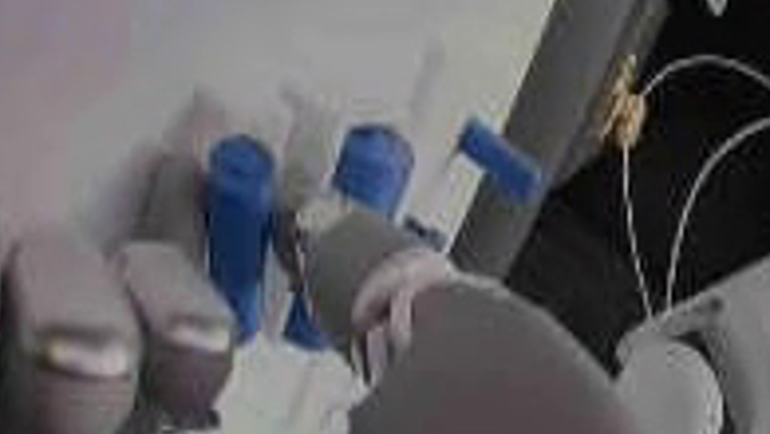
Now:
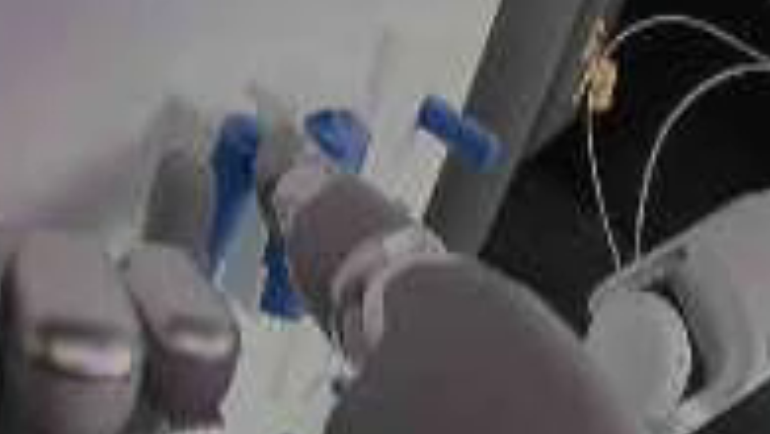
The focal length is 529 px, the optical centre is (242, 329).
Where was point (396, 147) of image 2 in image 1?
[436, 171]
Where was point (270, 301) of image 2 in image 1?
[292, 330]
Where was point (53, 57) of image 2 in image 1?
[57, 39]
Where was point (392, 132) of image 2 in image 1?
[433, 154]
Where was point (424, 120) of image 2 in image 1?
[464, 143]
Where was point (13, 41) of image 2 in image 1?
[11, 16]
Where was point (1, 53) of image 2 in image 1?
out of view
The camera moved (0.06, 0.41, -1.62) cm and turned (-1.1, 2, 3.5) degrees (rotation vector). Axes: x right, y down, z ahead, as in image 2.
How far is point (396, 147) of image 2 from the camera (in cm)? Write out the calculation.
Same point in image 1: (436, 171)
Lens distortion: too large to triangulate
Depth ≈ 26.3 cm
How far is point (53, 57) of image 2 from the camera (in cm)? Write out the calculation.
Same point in image 1: (57, 39)
Lens distortion: too large to triangulate
Depth ≈ 10.2 cm
